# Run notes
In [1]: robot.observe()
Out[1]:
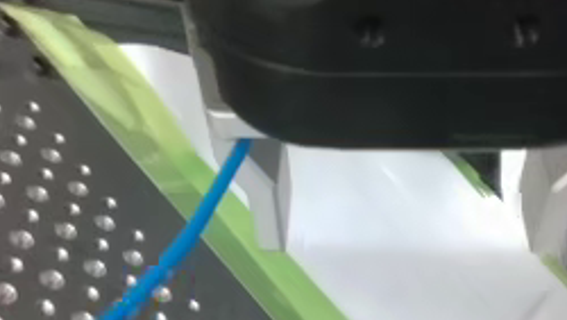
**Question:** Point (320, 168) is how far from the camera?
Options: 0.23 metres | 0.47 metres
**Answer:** 0.47 metres

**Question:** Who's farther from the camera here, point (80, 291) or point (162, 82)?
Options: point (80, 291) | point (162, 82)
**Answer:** point (162, 82)

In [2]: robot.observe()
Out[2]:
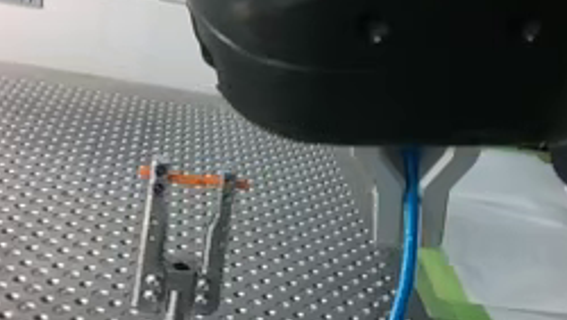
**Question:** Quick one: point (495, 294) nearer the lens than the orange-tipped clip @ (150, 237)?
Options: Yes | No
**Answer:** No

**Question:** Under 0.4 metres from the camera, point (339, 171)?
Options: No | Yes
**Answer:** No

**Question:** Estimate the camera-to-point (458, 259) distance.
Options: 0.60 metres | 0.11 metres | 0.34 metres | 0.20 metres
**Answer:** 0.60 metres

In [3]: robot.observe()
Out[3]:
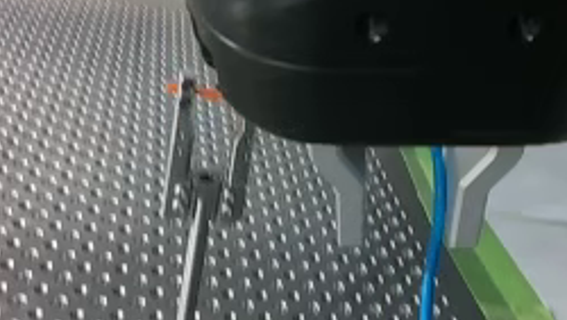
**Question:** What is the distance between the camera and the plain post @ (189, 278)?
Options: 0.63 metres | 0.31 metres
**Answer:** 0.31 metres

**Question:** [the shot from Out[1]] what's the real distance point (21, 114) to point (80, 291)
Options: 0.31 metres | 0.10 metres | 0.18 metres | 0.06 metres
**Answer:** 0.10 metres

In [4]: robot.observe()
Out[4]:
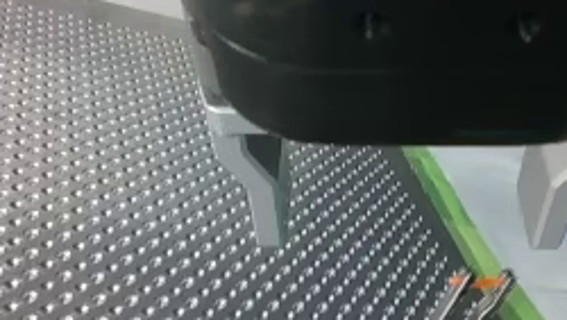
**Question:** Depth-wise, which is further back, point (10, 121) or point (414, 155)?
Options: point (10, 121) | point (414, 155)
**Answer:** point (414, 155)

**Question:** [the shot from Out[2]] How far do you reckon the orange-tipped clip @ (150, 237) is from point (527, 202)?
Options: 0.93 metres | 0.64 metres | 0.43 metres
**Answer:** 0.64 metres

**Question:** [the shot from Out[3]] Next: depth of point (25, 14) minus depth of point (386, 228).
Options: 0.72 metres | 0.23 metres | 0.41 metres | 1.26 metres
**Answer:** 0.23 metres

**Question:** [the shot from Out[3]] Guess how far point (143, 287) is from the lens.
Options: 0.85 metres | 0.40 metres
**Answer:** 0.40 metres

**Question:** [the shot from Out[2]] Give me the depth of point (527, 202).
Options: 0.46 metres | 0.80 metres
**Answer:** 0.80 metres

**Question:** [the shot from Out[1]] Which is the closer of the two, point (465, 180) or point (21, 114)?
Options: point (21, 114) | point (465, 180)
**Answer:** point (21, 114)

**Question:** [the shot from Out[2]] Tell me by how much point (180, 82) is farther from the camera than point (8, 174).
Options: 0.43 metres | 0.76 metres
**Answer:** 0.76 metres

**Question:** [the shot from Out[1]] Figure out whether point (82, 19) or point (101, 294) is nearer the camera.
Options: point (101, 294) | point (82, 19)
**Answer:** point (101, 294)

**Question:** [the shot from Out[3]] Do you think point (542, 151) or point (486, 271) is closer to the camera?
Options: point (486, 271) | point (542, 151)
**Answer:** point (486, 271)

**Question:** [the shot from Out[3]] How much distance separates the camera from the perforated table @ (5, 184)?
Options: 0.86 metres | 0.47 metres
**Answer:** 0.47 metres

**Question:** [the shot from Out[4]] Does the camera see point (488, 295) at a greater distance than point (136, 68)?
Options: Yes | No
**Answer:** No

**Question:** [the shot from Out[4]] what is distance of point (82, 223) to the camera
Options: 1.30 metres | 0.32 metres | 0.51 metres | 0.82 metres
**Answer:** 0.51 metres

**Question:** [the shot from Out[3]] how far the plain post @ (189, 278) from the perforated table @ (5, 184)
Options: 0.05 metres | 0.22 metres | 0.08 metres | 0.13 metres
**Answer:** 0.22 metres

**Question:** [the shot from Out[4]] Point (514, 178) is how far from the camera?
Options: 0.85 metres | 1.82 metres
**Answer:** 0.85 metres

